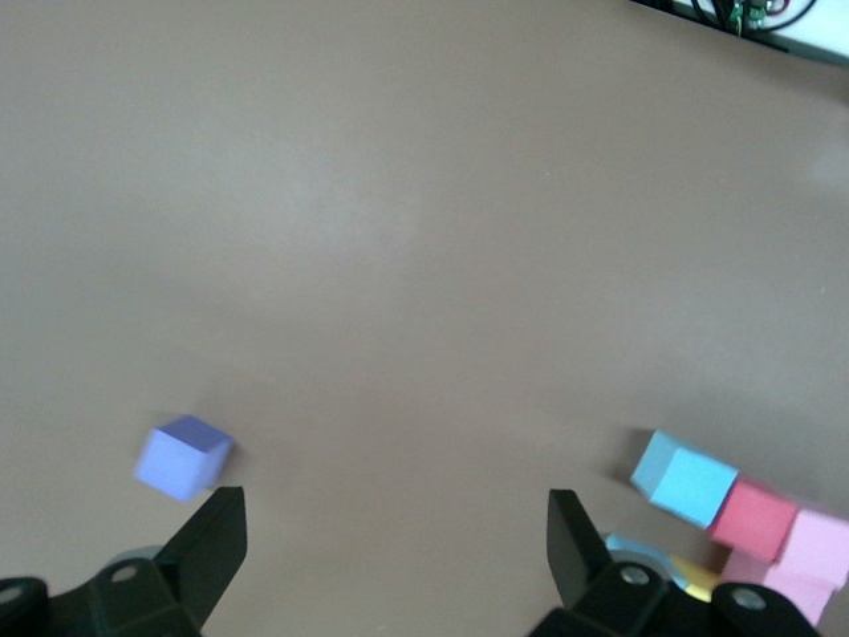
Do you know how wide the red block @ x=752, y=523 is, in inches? Best guess: 2.4 inches.
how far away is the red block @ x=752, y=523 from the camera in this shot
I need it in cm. The camera is 47.5 centimetres from the red block @ x=752, y=523.
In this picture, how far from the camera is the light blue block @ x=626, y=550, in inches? Around 20.8 inches.
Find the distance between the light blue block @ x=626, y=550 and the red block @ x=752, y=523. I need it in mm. I'd say 121 millimetres.
